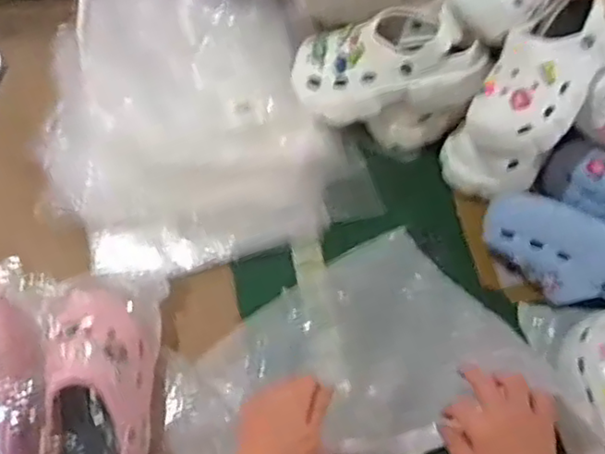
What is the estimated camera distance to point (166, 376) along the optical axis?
76.3 cm

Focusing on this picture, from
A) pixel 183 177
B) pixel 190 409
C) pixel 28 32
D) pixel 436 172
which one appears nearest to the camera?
pixel 190 409

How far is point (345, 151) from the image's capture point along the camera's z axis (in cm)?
95.0

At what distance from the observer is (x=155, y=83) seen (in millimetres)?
909

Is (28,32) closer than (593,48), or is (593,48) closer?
(593,48)

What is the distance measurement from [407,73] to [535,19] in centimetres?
16.9

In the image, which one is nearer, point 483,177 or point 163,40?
point 483,177

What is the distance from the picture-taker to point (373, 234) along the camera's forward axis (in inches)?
34.55

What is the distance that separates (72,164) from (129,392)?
319mm

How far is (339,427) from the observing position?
0.644 meters

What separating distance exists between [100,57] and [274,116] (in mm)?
248

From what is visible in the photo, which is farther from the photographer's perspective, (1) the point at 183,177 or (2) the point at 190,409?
(1) the point at 183,177

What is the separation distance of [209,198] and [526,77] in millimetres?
427

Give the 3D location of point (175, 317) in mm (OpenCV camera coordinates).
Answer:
(-162, 116, 811)

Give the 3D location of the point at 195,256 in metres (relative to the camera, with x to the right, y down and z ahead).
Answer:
(-0.140, 0.040, 0.834)

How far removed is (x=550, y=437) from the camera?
0.519 m

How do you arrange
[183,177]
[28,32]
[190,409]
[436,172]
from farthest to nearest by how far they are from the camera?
1. [28,32]
2. [436,172]
3. [183,177]
4. [190,409]

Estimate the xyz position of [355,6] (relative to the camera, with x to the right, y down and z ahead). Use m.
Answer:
(0.084, -0.349, 1.028)

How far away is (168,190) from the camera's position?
83.1cm

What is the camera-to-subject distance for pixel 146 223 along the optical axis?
830 millimetres

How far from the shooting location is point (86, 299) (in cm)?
72.8

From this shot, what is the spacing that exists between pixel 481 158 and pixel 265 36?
0.381 m

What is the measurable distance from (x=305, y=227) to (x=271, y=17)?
1.196 ft
